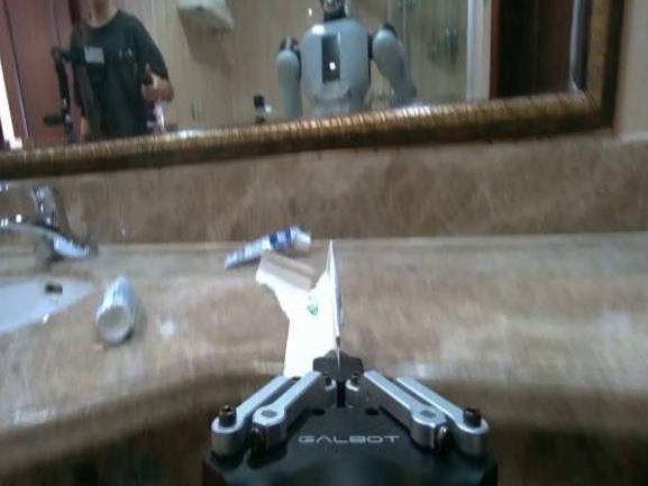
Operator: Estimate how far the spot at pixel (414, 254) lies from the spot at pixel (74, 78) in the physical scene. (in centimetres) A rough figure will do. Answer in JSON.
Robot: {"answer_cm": 169}
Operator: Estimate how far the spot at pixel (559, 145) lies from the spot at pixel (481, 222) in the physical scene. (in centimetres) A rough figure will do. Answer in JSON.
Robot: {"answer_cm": 15}
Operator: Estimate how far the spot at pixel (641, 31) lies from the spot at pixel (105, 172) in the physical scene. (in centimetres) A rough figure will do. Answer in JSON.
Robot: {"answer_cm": 101}
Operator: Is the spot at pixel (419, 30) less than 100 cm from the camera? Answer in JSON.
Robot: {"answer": false}
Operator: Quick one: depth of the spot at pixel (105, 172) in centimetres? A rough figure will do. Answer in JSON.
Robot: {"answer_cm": 80}
